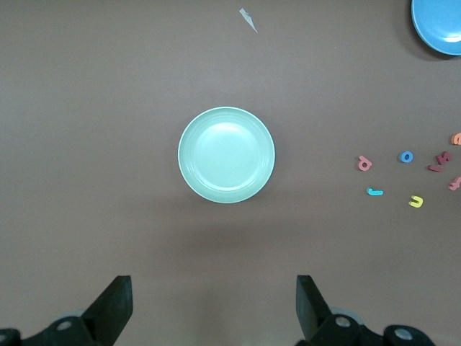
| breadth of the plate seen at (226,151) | 0.197 m |
